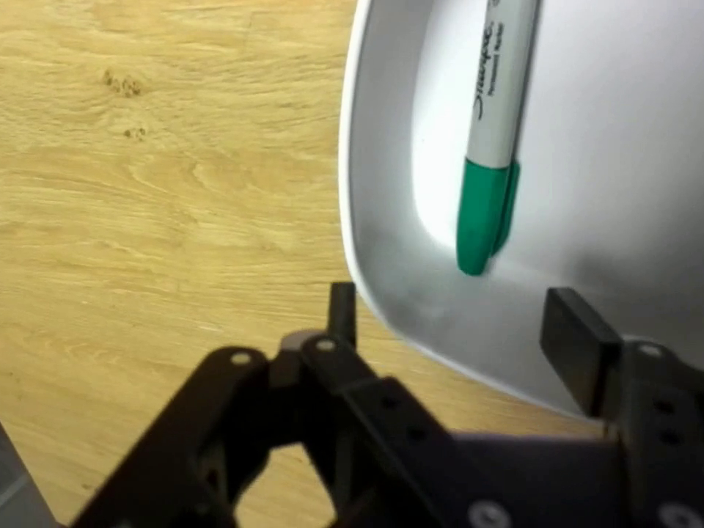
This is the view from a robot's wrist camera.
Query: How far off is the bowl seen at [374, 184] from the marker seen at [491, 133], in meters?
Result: 0.052 meters
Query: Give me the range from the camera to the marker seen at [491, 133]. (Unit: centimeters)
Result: 21.4 centimeters
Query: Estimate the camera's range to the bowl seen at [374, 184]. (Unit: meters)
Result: 0.205 meters
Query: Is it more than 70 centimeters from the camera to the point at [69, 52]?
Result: no
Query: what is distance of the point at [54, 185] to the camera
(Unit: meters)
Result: 0.355 meters
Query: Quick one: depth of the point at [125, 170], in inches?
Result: 12.7 inches
